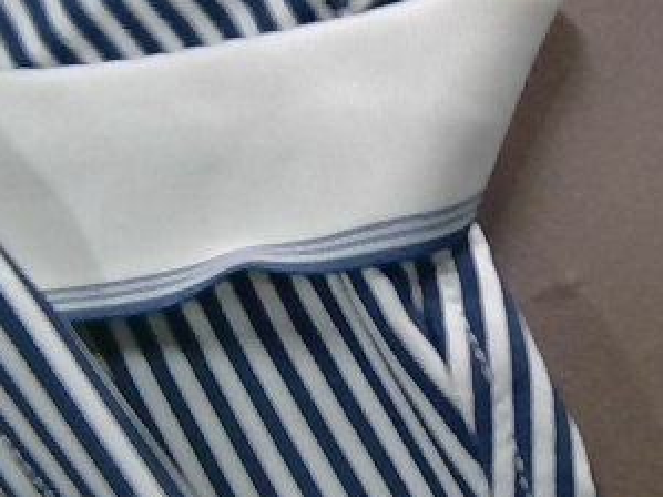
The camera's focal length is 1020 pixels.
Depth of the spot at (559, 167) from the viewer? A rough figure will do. 16 cm
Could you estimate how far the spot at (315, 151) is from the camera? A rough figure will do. 16 cm
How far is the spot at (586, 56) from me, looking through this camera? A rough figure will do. 16 cm
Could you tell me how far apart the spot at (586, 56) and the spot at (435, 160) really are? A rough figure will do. 3 cm
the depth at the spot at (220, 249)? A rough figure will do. 17 cm
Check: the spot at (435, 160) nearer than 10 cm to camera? no
